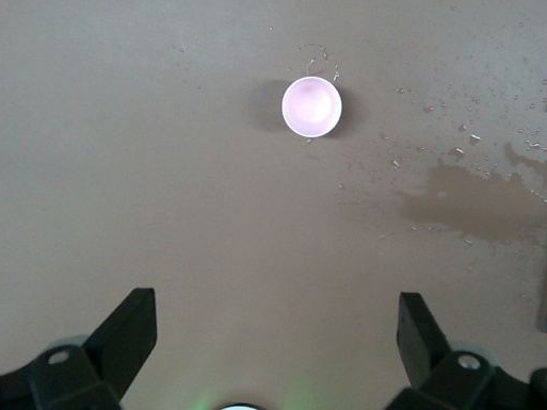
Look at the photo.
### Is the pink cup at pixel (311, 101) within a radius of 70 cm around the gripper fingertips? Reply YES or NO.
YES

